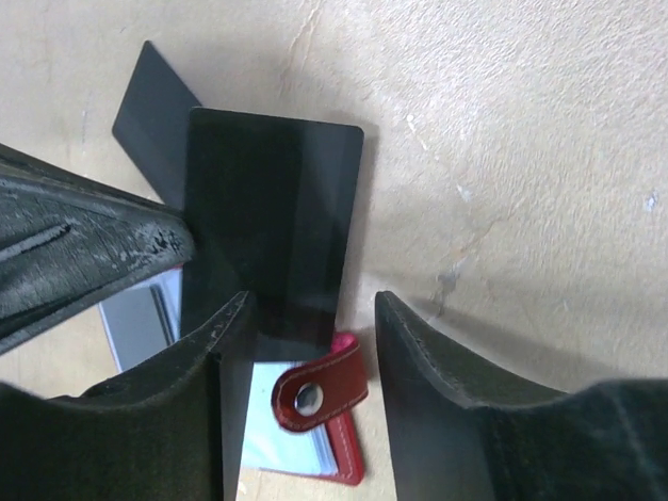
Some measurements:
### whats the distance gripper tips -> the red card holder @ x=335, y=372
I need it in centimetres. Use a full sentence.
The distance separating the red card holder @ x=335, y=372 from the fingertips is 2.5cm.

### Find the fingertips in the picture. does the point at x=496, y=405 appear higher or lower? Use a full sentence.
In the picture, the point at x=496, y=405 appears lower than the fingertips.

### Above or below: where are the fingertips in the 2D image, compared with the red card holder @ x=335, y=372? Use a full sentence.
In the 2D image, the fingertips are above the red card holder @ x=335, y=372.

